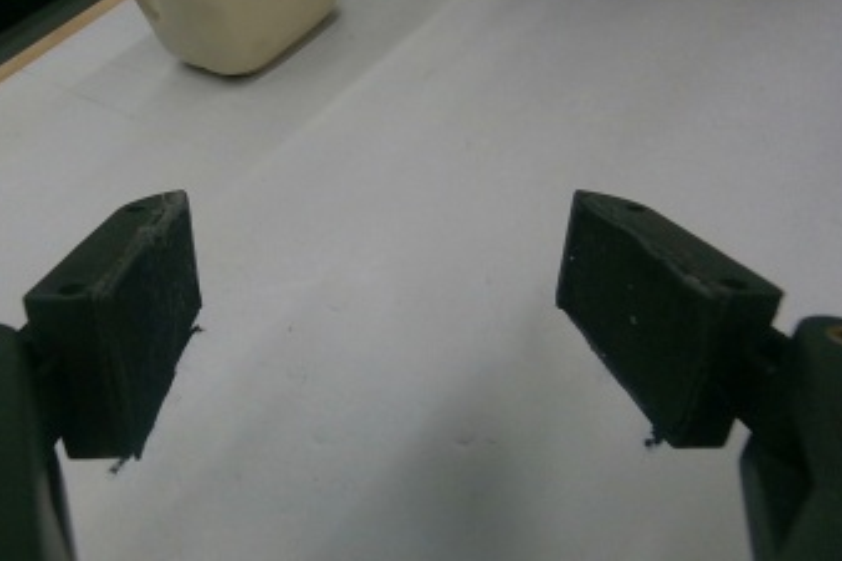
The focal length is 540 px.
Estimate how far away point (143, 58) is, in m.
0.322
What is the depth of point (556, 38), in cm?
22.3
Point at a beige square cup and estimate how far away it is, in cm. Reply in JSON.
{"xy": [232, 11], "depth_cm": 23.9}
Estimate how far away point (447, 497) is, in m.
0.122
